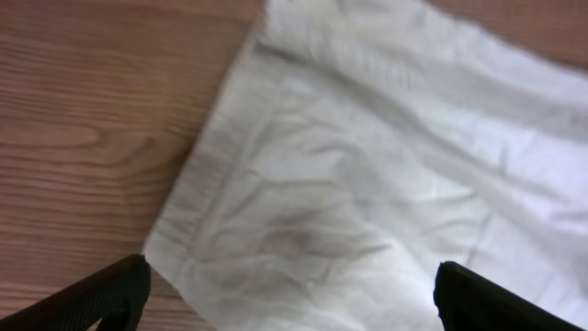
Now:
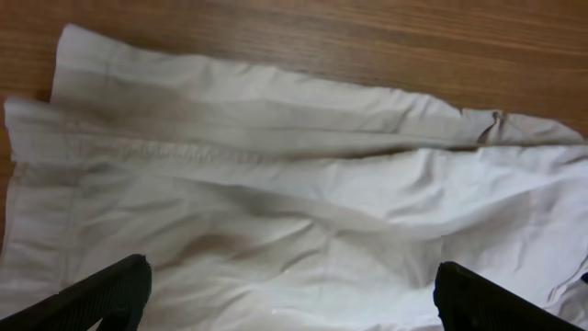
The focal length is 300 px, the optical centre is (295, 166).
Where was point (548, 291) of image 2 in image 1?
out of view
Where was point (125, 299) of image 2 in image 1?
on the gripper
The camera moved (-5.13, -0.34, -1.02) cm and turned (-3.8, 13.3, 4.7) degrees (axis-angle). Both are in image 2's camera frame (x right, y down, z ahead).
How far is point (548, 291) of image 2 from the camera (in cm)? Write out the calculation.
Same point in image 1: out of view, so can't triangulate
Depth: about 31.0 cm
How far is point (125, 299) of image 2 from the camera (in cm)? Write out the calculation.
Same point in image 1: it moves with the camera, so can't triangulate
Depth: about 8.2 cm
